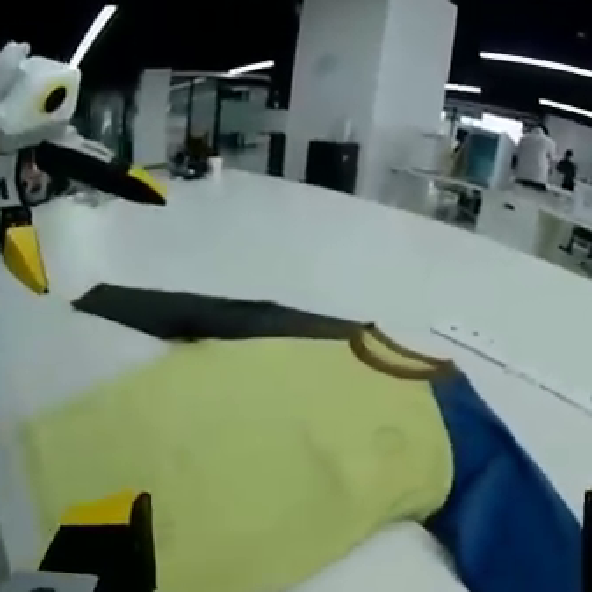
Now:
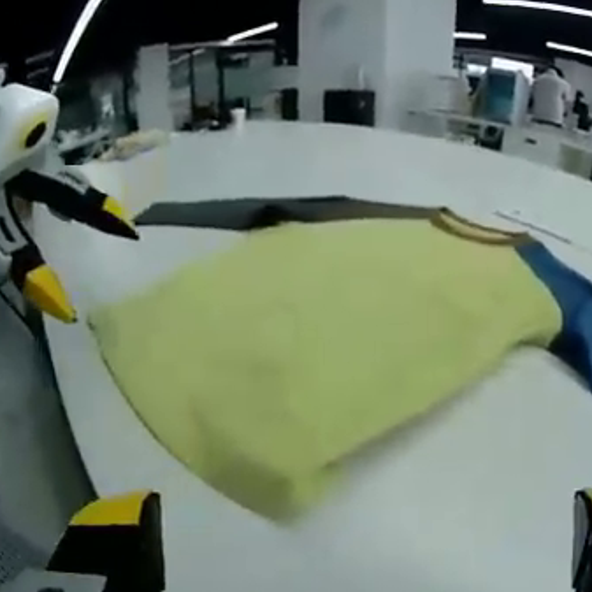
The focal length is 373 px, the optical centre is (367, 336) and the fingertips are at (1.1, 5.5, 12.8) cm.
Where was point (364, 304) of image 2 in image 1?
[246, 460]
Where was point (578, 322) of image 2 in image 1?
[469, 493]
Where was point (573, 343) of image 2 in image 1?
[454, 521]
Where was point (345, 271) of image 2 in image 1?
[241, 413]
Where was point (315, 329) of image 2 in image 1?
[195, 485]
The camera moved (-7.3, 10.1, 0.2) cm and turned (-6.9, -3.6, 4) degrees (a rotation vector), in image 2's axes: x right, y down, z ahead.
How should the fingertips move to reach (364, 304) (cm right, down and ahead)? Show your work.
In image 1: (246, 460)
Lens distortion: too large to triangulate
Estimated depth ~ 30.4 cm
Right of the camera = (x - centre x) * depth / focal length = (364 - 367) * 30.4 / 373 = -0.2 cm
Down from the camera = (y - centre y) * depth / focal length = (304 - 336) * 30.4 / 373 = -2.6 cm
Offset = (right, down, depth) - fingertips = (-0.2, -2.6, 30.4) - (1.1, 5.5, 12.8) = (-1.3, -8.1, 17.6) cm
Between the fingers? no
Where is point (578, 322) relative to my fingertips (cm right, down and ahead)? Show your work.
In image 1: (469, 493)
Lens distortion: too large to triangulate
Estimated depth ~ 29.1 cm
Right of the camera ~ 18.6 cm
Down from the camera ~ -1.2 cm
Offset = (right, down, depth) - fingertips = (18.6, -1.2, 29.1) - (1.1, 5.5, 12.8) = (17.5, -6.7, 16.3) cm
Between the fingers? no
